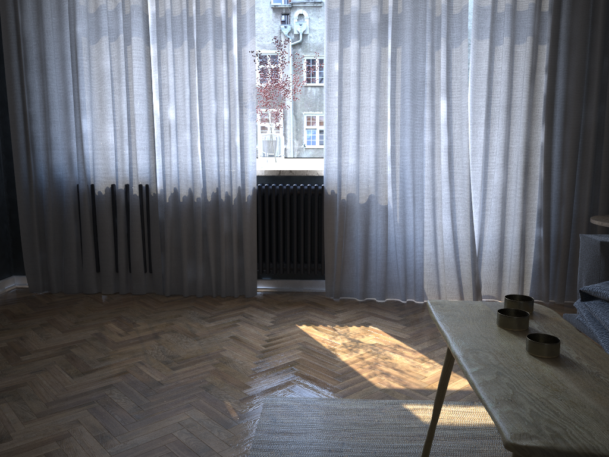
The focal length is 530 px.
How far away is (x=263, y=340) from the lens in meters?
2.70

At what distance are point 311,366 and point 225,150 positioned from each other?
62.9 inches

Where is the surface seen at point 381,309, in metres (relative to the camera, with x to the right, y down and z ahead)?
(0.47, 0.44, 3.24)

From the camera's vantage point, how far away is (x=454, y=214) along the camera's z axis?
3273 millimetres

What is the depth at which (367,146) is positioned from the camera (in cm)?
329

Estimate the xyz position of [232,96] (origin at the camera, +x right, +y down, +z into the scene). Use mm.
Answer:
(-444, -872, 3269)

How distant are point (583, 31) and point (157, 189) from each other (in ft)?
9.05

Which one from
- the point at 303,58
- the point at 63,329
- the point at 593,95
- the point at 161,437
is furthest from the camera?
the point at 303,58

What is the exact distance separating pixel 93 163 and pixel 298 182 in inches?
53.0

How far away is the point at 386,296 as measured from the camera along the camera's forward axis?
3.43 meters

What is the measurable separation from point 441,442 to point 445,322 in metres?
0.67

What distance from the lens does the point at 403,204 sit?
332cm

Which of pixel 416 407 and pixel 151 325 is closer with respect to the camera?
pixel 416 407

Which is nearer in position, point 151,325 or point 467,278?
point 151,325

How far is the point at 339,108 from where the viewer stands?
3247 mm

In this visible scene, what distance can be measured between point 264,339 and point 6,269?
216 cm

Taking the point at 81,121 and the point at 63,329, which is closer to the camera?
the point at 63,329

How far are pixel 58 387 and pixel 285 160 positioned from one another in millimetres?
2132

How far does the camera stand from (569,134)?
321 centimetres

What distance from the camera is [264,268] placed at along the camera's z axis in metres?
3.54

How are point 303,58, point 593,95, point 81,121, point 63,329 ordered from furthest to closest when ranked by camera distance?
1. point 303,58
2. point 81,121
3. point 593,95
4. point 63,329

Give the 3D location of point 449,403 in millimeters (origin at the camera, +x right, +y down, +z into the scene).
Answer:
(556, 635, 2016)

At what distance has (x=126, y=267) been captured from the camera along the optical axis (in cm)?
356
